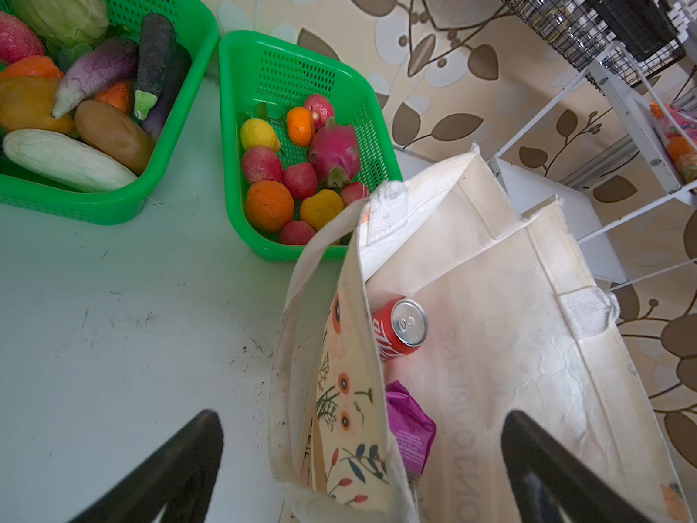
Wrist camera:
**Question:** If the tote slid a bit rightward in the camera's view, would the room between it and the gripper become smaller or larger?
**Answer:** larger

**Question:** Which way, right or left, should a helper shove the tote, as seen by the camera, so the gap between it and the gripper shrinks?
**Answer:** left

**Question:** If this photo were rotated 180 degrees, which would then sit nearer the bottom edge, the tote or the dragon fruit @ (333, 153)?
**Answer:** the dragon fruit

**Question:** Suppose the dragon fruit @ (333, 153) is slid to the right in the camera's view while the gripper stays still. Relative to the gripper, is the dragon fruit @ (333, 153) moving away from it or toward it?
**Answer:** toward it

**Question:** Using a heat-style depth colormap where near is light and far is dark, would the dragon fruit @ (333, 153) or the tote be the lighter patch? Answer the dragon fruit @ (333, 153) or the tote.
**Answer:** the tote

